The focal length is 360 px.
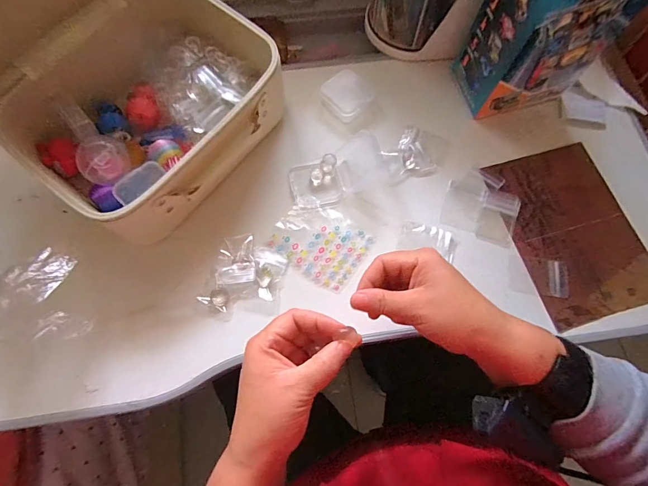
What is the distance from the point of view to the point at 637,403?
0.255 m

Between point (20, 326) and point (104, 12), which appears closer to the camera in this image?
point (20, 326)

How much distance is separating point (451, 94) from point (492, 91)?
0.064m

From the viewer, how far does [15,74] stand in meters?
0.358

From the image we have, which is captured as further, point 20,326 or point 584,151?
point 584,151

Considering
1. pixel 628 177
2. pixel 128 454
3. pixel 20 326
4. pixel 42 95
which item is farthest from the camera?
pixel 128 454

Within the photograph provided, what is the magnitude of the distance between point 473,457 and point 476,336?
0.513 ft

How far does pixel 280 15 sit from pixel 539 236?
1.456 ft

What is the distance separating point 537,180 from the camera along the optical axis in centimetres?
41.7

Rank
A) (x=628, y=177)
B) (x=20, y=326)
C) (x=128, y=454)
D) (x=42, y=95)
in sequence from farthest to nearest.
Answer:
(x=128, y=454), (x=628, y=177), (x=42, y=95), (x=20, y=326)

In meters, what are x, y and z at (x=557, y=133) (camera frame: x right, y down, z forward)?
(0.285, -0.134, 0.436)

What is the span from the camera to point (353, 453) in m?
0.542

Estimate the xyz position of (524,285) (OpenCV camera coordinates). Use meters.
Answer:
(0.214, 0.046, 0.380)

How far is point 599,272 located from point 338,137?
32.4 centimetres

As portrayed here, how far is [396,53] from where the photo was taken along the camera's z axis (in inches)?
18.68

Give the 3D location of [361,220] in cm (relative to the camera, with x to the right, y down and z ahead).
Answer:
(4.2, -2.5, 40.0)

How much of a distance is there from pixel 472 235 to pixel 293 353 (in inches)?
9.45

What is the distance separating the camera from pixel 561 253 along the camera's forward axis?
1.281 feet

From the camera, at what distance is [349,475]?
362mm

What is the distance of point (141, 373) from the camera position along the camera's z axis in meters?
0.344

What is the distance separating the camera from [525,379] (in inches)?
10.39

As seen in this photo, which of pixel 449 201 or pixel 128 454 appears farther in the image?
pixel 128 454

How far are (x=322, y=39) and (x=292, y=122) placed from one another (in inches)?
6.47
